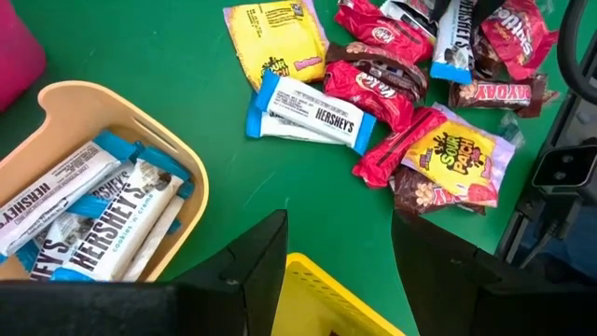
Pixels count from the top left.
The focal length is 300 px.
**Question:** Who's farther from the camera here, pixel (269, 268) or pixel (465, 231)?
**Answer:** Pixel (465, 231)

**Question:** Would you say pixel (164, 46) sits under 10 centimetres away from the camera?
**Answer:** No

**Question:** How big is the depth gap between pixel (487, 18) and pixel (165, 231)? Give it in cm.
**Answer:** 6.5 centimetres

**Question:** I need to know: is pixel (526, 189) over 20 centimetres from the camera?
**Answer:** Yes

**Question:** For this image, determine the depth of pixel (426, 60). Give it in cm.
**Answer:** 27.5 centimetres

